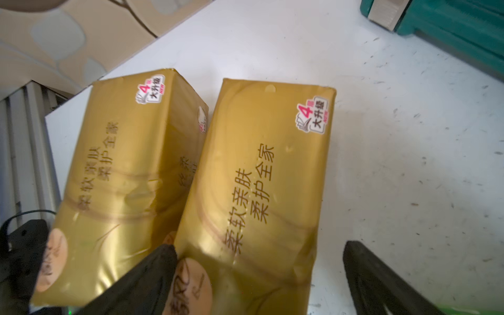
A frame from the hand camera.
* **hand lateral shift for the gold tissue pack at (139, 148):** 8.0 cm to the left
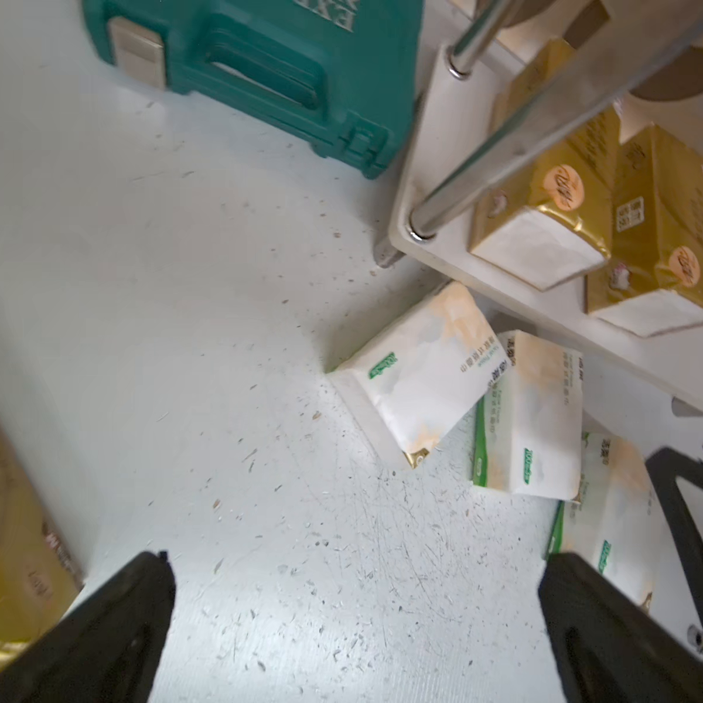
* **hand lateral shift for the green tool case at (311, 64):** 3.7 cm to the left
